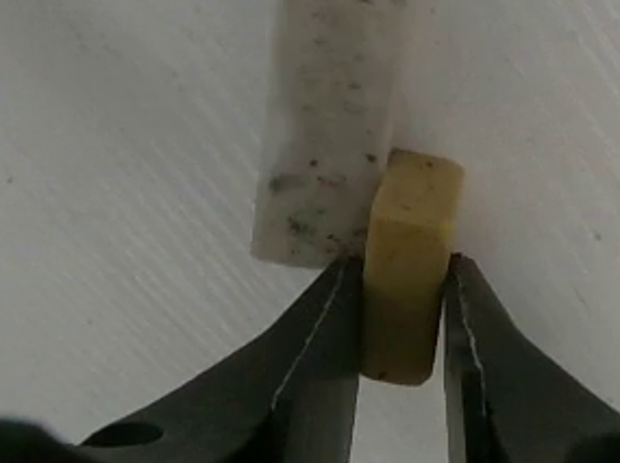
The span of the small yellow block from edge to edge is 0.5 inches.
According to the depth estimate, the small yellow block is 5.3 inches from the camera.
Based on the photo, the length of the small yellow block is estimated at 1.5 inches.
